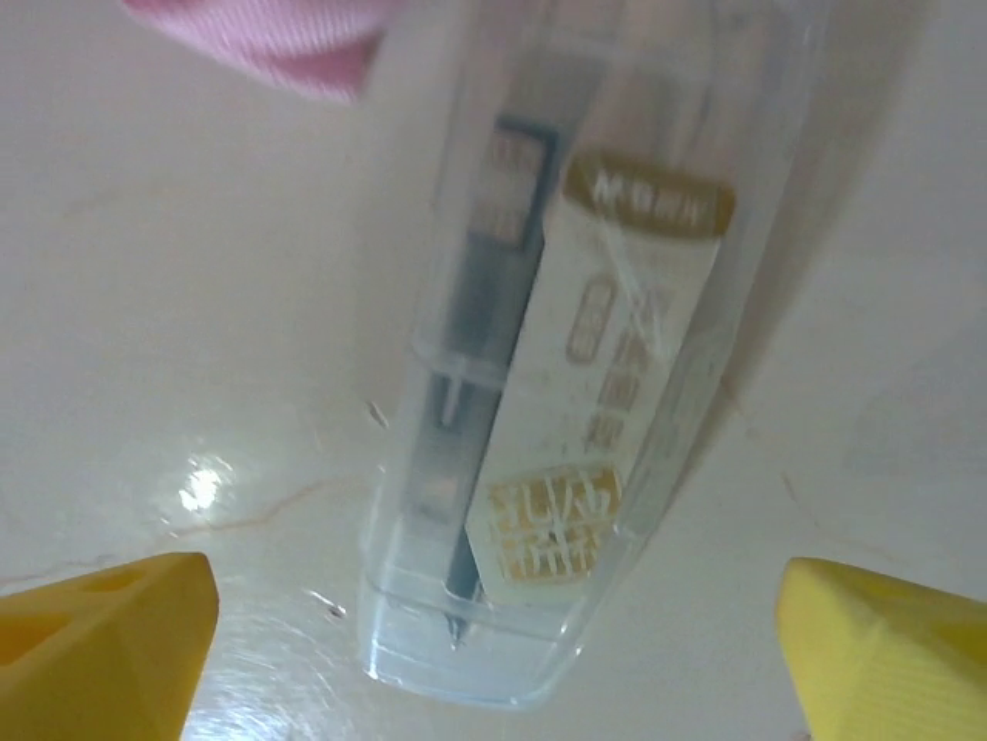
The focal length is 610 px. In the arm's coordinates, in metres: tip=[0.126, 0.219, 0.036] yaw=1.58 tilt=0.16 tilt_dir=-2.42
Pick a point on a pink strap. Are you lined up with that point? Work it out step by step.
Pink strap: at (310, 47)
Going straight down, the gripper lands at: (506, 541)
Offset right in the image ≈ -0.029 m
Offset up in the image ≈ 0.077 m
Image right, in the arm's axes = (cos(yaw), sin(yaw)) = (cos(1.58), sin(1.58)) = (-0.009, 1.000)
Image up, in the arm's axes = (-sin(yaw), cos(yaw)) = (-1.000, -0.009)
Move = offset right * image right + offset up * image up = -0.029 * (-0.009, 1.000) + 0.077 * (-1.000, -0.009) = (-0.077, -0.030) m
Goal = tip + move = (0.126, 0.219) + (-0.077, -0.030) = (0.049, 0.189) m
Distance to move = sqrt((-0.077)^2 + (-0.030)^2) = 0.083 m
Lined up (within 0.02 m)? 0.083 >= 0.02, so no
